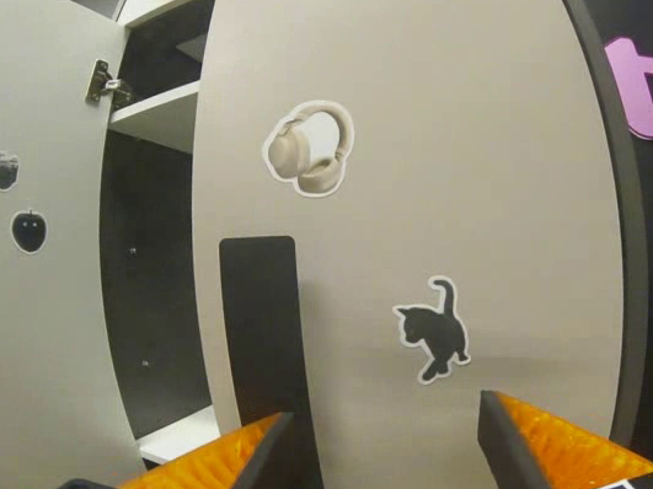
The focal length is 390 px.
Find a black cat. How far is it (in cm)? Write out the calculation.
Location: (429, 326)
Edge pixels: (402, 338), (462, 321)
Span in the image = √((462 - 402)² + (338 - 321)²) = 62 px
True span ≈ 4.0 cm
Distance from the camera = focal length × true span / span in the image = 390 × 4.0 / 62 = 25.2 cm
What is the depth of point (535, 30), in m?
0.246
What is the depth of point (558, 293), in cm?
23.6
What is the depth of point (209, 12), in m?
0.389
